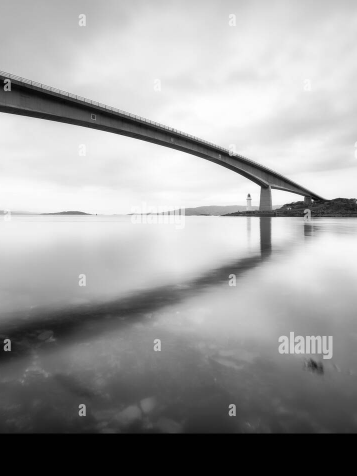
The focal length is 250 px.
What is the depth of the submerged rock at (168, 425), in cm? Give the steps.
Endpoints: (157, 424), (182, 426)
Physical span ≈ 32.7 cm
Span in the image = sqrt((182 - 157)^2 + (426 - 424)^2) = 25 px
Distance from the camera = focal length * physical span / span in the image = 250 * 32.7 / 25 = 327.0 cm
